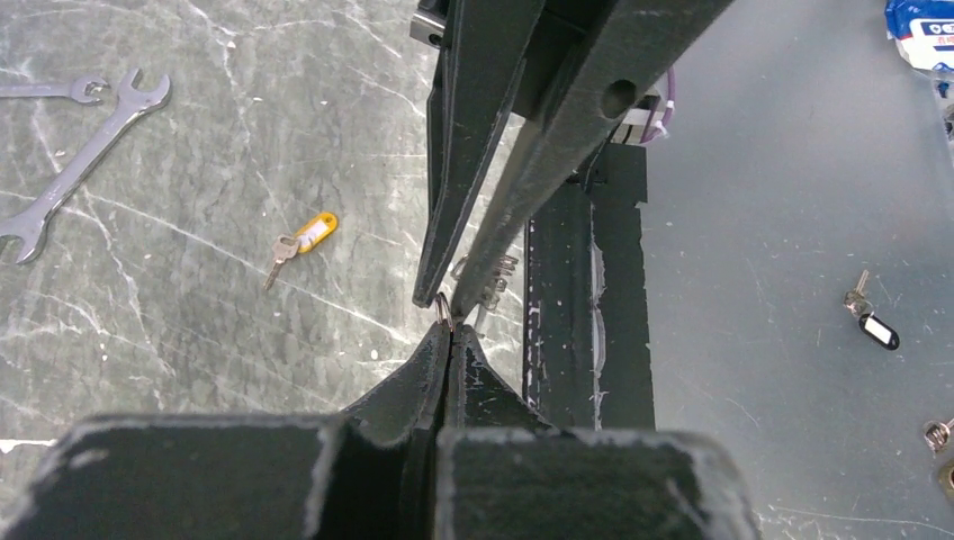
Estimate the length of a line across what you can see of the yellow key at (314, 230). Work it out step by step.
True size: about 4.3 cm
Edge pixels: (299, 244), (334, 215)
Size in pixels = sqrt((334 - 299)^2 + (244 - 215)^2) = 45 px
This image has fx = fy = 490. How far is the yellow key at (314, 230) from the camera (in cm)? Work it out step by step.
Depth = focal length * true size / size in pixels = 490 * 4.3 / 45 = 46.8 cm
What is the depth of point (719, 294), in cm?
48.0
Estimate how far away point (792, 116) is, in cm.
55.6
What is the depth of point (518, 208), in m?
0.13
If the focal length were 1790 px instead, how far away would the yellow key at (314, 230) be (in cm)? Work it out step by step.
Depth = focal length * true size / size in pixels = 1790 * 4.3 / 45 = 171.0 cm
